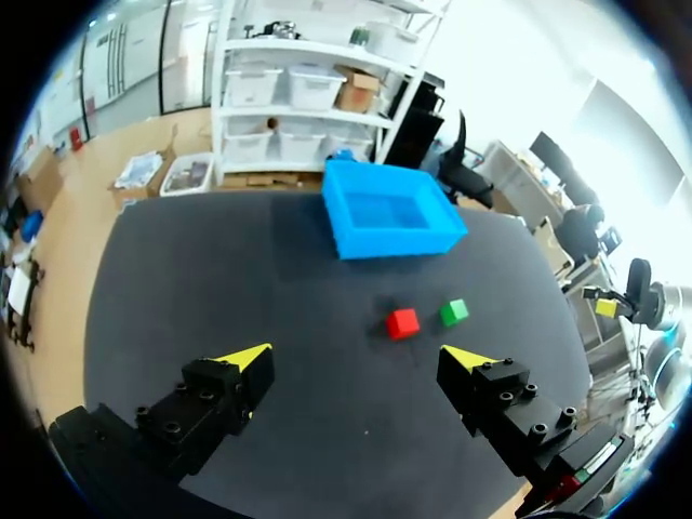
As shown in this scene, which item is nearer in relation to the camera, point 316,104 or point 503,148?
point 316,104

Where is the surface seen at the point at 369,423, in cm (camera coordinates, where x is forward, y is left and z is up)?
(22.2, -1.6, -18.7)

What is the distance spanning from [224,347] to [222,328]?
0.024m

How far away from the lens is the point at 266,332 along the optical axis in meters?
0.246

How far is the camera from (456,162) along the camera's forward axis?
137.4cm

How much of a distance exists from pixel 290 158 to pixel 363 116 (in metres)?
0.544

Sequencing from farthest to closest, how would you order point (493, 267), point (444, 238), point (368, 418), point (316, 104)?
point (316, 104) → point (493, 267) → point (444, 238) → point (368, 418)

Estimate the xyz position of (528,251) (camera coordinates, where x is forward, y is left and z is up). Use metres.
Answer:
(0.581, -0.555, 0.043)

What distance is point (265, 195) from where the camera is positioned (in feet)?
1.224

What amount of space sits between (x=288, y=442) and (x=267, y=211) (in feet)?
1.106

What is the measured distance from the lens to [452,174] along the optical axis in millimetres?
1385

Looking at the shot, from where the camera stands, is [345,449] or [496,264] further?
[496,264]

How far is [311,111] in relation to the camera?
1058 millimetres

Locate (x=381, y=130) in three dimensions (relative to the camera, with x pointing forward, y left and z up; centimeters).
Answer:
(144.9, -18.5, 97.7)

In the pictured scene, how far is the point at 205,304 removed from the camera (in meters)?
0.235

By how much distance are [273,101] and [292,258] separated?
1204 millimetres

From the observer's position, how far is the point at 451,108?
65.53 inches

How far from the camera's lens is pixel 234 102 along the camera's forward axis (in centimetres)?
86.7

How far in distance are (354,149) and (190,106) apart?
256.3 cm

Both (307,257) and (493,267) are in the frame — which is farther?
(493,267)

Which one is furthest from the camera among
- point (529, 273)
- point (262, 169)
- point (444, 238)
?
point (262, 169)

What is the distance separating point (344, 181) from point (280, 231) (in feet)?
0.512

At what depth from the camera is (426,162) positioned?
72.46 inches
